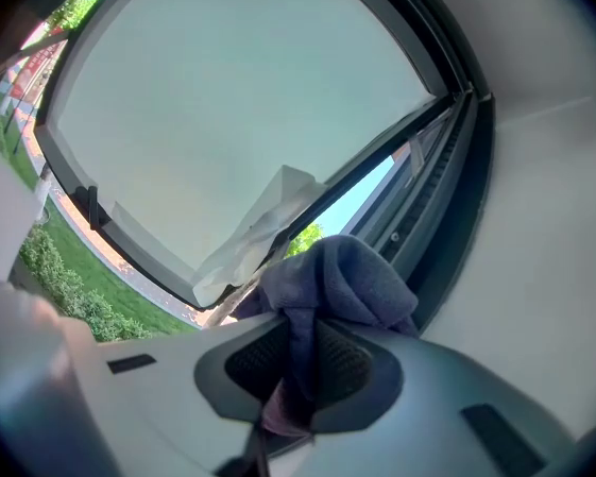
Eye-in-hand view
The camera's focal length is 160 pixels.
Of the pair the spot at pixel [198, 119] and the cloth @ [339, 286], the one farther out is the spot at pixel [198, 119].
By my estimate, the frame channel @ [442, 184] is 117 millimetres from the camera.
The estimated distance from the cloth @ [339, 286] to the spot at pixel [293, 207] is 182 millimetres.
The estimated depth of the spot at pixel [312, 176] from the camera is 271 millimetres.
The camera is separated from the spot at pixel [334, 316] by 96 millimetres.
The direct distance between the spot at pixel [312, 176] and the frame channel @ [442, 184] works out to 199 millimetres.
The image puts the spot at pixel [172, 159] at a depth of 243 millimetres.
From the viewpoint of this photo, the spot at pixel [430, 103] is 216 millimetres away.
